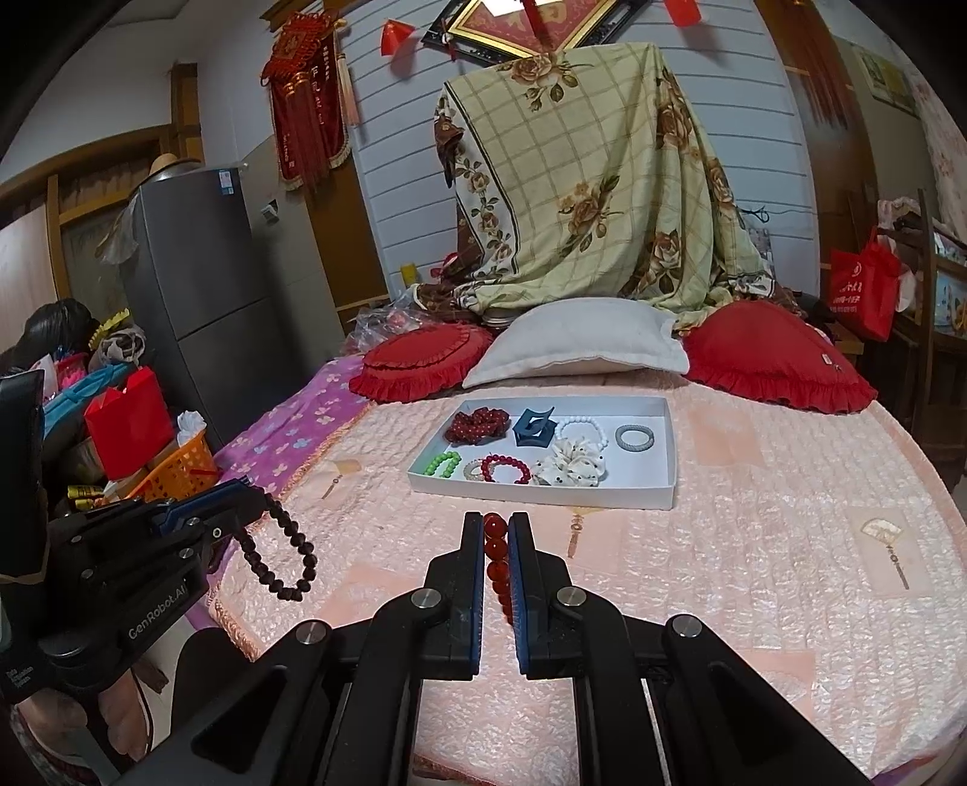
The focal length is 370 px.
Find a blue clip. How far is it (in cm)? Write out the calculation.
Pixel: (535, 427)
Edges: (512, 429), (555, 427)
Size in pixels = √((555 − 512)² + (429 − 427)²) = 43 px
Actual size ≈ 6.5 cm
Distance from the camera = focal length × actual size / size in pixels = 370 × 6.5 / 43 = 55.9 cm
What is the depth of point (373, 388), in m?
0.83
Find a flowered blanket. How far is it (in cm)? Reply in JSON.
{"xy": [585, 170], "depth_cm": 90.9}
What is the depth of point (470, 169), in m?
1.02
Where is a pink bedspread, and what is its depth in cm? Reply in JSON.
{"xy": [760, 547], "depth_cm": 28.6}
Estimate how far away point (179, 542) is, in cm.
11.2
